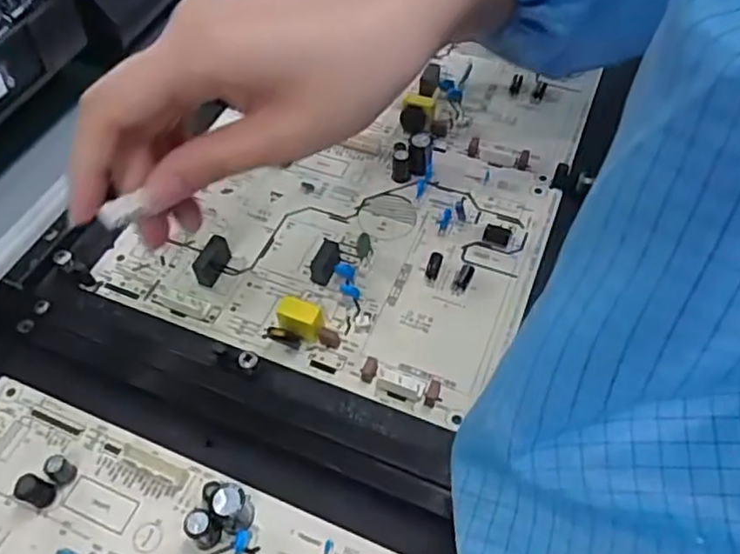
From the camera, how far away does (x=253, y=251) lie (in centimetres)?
32.7

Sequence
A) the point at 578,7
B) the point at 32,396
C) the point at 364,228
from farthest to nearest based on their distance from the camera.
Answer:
the point at 364,228, the point at 32,396, the point at 578,7

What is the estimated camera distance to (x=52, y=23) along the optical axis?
33.0 centimetres

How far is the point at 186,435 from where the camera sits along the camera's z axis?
27.3cm

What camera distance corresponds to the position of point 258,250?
1.074ft

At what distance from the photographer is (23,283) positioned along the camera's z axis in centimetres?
30.8

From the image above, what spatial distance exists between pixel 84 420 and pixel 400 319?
0.141m

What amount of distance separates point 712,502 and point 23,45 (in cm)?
34.4

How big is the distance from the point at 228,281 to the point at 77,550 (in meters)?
0.125

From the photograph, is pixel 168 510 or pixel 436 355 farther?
pixel 436 355

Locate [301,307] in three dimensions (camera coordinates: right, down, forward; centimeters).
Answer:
(-3.0, 1.3, 28.6)

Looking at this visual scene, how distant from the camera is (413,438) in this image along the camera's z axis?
272 mm

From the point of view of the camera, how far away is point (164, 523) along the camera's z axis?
0.255 meters

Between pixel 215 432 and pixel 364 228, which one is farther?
pixel 364 228

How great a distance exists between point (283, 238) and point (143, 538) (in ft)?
0.478

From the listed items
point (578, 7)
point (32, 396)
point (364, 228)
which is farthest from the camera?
point (364, 228)

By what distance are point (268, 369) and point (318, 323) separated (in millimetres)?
29

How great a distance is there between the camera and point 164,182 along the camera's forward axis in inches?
9.09

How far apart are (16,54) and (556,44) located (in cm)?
26.0

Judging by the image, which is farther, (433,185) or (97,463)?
(433,185)

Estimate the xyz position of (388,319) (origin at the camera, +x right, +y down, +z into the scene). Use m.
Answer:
(0.009, 0.019, 0.302)

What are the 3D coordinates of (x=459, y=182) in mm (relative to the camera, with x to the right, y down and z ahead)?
(48, -51, 347)

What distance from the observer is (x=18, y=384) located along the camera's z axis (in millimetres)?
288
